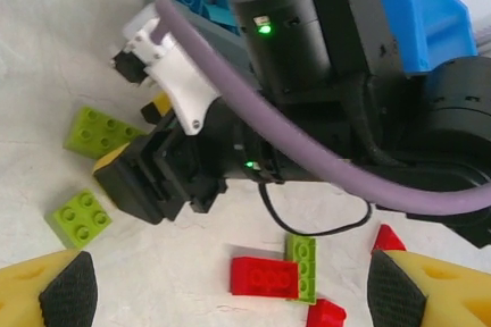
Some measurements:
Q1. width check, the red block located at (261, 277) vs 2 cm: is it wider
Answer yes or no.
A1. Yes.

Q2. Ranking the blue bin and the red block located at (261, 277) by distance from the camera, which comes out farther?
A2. The blue bin.

